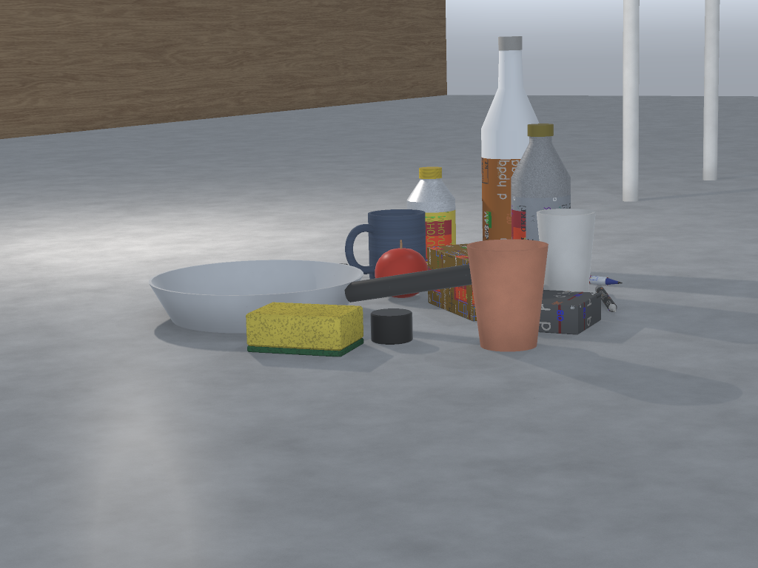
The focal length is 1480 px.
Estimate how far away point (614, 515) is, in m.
0.960
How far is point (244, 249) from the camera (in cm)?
217.0
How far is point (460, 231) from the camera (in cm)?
229.9
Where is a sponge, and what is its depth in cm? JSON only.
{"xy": [305, 329], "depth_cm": 145.0}
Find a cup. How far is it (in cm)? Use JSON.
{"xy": [508, 291], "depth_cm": 143.1}
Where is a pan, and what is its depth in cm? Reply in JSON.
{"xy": [279, 281], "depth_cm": 176.0}
